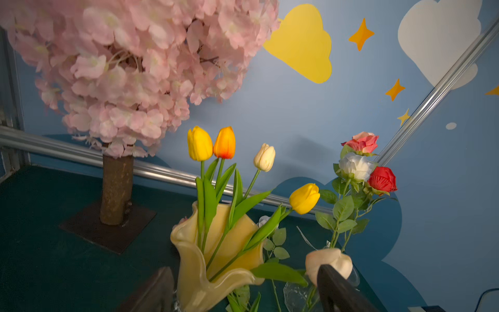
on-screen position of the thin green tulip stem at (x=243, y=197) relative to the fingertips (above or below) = above
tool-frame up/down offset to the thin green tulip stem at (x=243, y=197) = 3.8 in down
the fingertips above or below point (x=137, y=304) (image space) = above
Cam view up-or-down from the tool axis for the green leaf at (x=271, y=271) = down
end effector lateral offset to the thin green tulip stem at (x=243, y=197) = 0.2 in left
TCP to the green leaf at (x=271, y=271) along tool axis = 3.1 in
